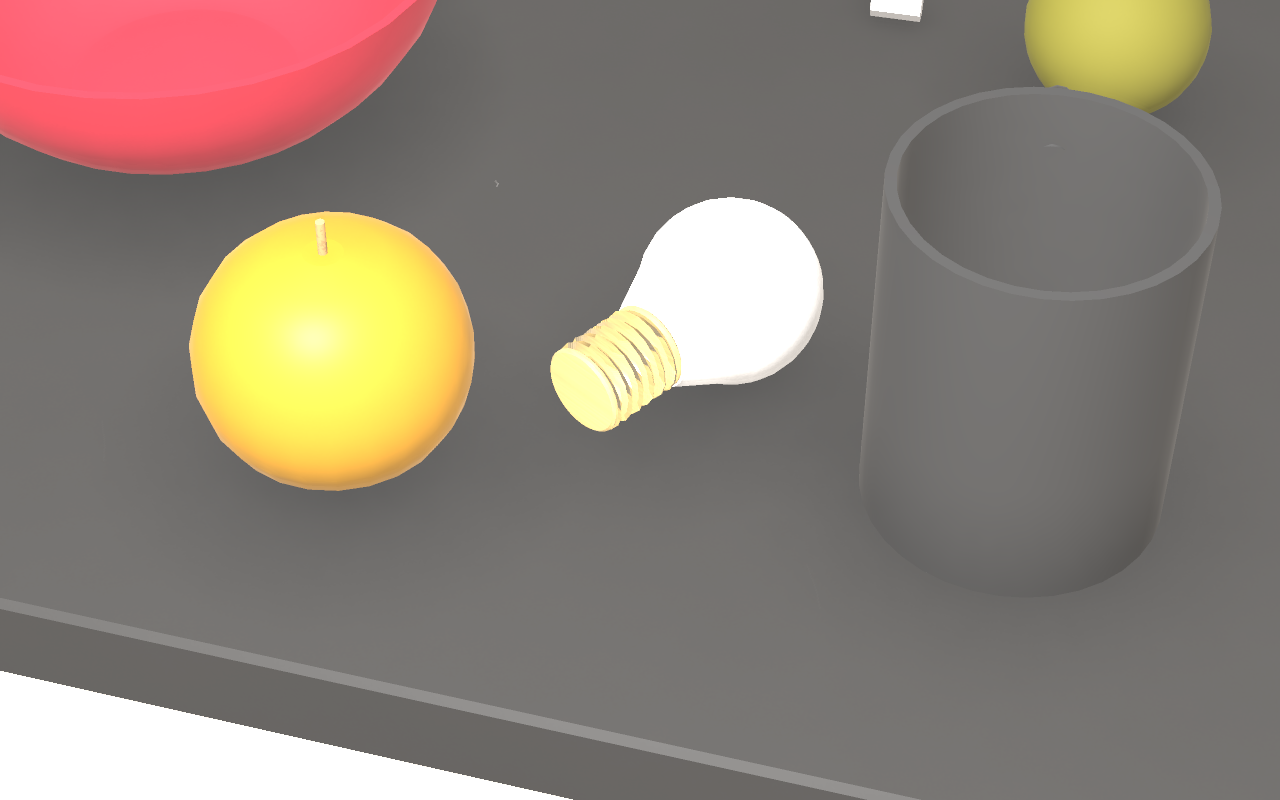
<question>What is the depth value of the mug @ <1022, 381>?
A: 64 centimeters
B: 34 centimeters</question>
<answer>A</answer>
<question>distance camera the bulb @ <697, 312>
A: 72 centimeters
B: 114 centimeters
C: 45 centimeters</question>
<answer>A</answer>
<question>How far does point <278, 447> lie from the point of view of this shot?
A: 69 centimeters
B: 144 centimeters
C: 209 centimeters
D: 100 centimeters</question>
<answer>A</answer>
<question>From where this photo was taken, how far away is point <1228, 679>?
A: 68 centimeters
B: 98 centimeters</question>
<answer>A</answer>
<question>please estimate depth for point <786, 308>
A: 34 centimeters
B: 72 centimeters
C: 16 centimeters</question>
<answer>B</answer>
